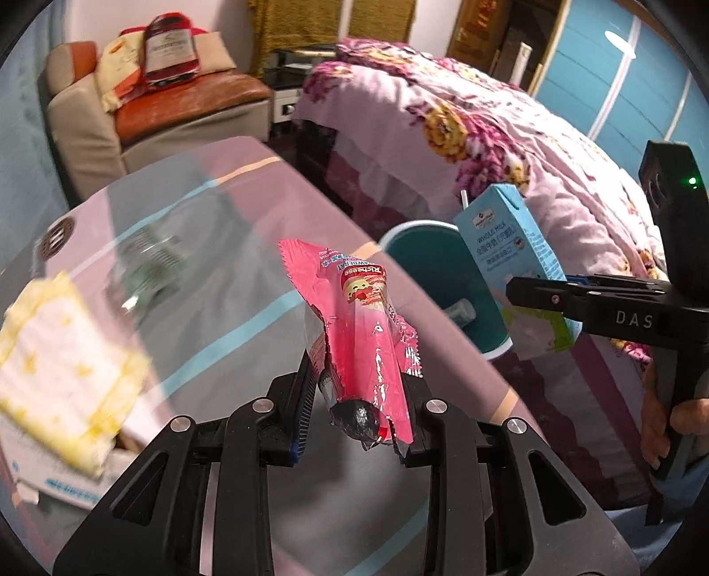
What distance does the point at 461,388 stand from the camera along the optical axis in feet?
0.696

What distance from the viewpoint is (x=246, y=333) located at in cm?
21.0

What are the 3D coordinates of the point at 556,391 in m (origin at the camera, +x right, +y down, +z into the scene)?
(0.450, 0.223, 0.429)

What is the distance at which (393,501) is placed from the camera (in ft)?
0.504

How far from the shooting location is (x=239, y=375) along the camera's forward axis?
191 millimetres

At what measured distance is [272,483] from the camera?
151 millimetres

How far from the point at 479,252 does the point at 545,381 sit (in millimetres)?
504

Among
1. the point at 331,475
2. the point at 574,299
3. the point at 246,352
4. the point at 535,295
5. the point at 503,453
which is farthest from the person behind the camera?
the point at 246,352

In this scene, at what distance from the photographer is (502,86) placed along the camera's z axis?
39.23 inches

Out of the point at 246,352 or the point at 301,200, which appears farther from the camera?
the point at 301,200

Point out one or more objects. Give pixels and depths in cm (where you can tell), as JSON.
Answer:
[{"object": "carton", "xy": [510, 248], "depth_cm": 15.4}, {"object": "bin", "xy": [426, 266], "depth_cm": 46.8}, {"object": "armchair", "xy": [146, 102]}, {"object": "clear wrapper", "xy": [146, 270]}, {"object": "yellow-white cloth", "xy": [58, 368]}, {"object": "pink snack wrapper", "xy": [364, 328], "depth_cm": 8.4}]

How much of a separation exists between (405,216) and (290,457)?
62.2 centimetres

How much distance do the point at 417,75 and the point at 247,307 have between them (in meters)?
0.687

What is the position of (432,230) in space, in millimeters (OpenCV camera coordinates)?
(136, -94, 415)

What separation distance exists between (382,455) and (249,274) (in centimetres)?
19.2

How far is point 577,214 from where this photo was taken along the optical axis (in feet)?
1.046

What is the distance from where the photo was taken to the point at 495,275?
16.5cm

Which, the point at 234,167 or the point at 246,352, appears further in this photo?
the point at 234,167
